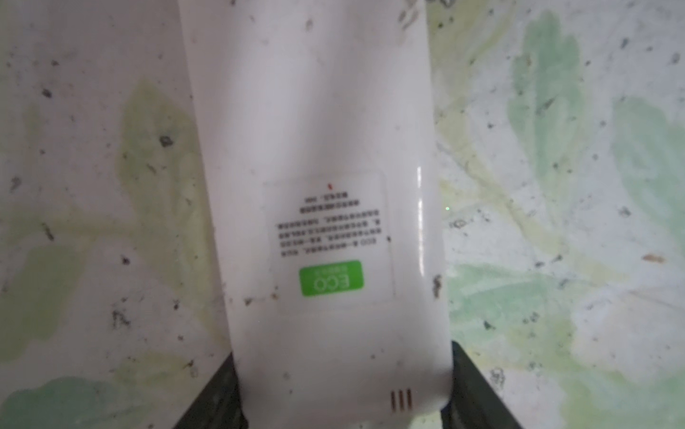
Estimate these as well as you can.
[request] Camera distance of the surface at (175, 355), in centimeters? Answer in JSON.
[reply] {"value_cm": 10.2}
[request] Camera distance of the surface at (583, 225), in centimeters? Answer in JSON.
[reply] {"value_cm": 9.3}
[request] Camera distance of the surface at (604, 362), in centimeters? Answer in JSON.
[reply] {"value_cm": 10.3}
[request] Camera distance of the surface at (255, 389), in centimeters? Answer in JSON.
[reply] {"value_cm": 8.4}
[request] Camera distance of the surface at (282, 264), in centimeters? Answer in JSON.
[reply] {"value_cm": 7.9}
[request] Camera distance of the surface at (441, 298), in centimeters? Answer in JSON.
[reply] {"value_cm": 8.2}
